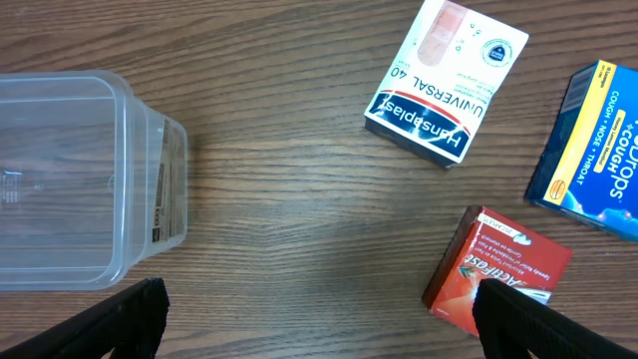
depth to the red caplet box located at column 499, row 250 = 23 cm.
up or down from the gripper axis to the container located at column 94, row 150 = Down.
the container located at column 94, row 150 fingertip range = 30 cm.
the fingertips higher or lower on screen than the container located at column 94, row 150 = Lower.
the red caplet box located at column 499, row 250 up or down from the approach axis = Down.
